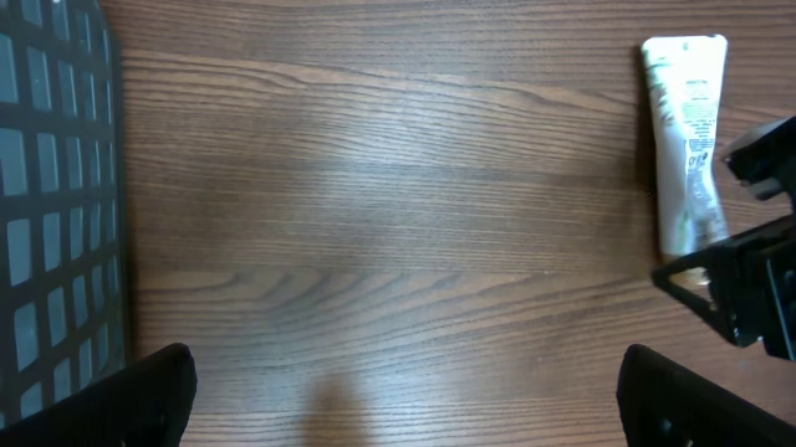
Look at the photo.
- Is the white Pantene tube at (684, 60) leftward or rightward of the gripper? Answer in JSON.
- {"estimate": "right"}
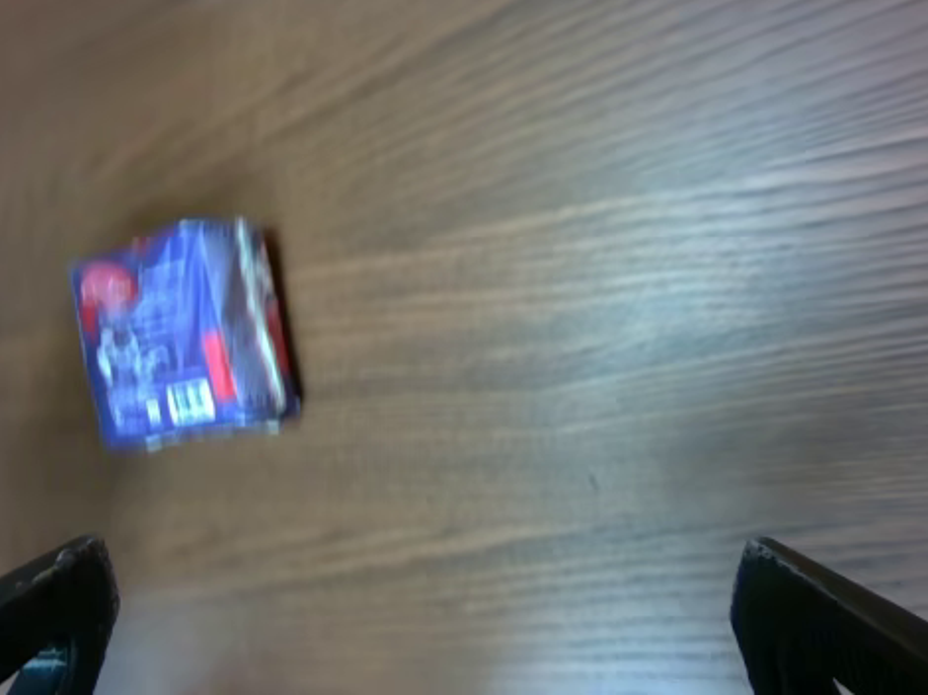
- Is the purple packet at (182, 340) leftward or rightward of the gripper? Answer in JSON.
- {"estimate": "left"}
